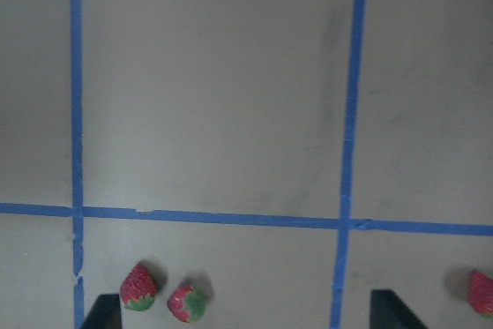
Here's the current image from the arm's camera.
the strawberry near <138, 287> depth (from camera) (inches): 14
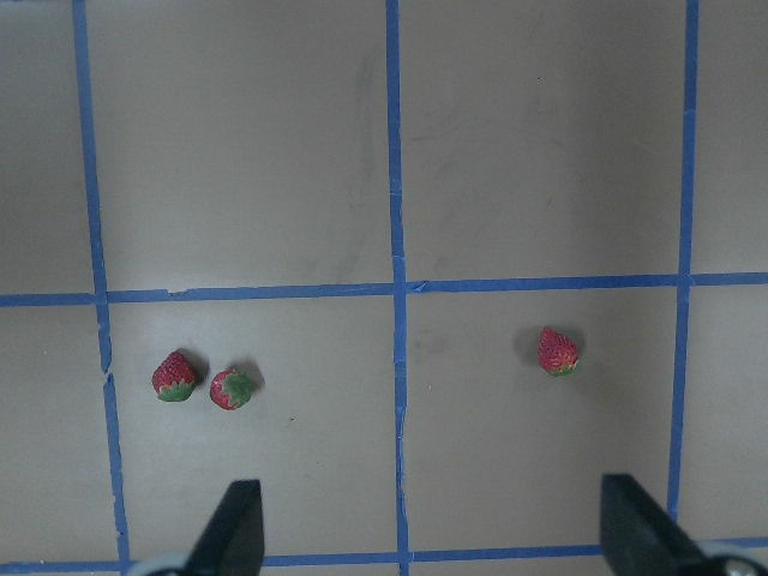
the strawberry near <558, 354> depth (from camera) (inches): 17
